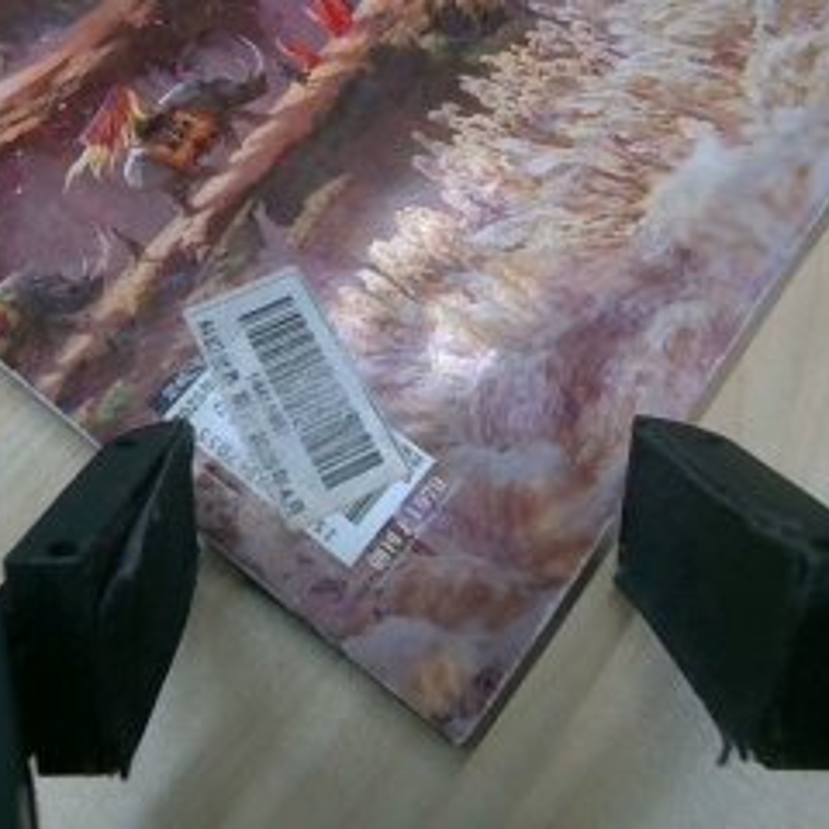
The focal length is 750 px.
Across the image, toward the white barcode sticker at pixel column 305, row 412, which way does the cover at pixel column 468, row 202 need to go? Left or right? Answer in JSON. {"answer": "left"}
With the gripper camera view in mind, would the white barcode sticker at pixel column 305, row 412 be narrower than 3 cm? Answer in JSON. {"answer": true}
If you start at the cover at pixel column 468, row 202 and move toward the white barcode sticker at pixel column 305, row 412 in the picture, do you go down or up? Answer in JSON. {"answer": "down"}
